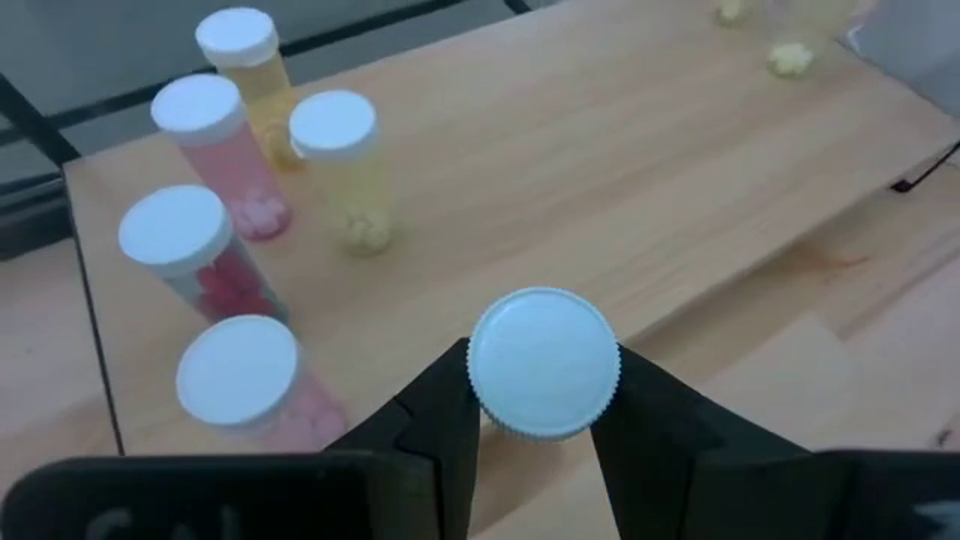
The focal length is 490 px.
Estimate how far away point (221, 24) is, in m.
0.17
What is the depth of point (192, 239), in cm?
12.4
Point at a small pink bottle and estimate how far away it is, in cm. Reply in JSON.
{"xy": [198, 111], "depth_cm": 14.6}
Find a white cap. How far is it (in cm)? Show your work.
Position in the image: (545, 351)
Endpoints: (468, 364), (620, 364)
Span in pixels = 620 - 468 = 152 px
Actual span ≈ 2.6 cm
Depth = focal length × actual span / span in pixels = 490 × 2.6 / 152 = 8.4 cm
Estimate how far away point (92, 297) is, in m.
0.18
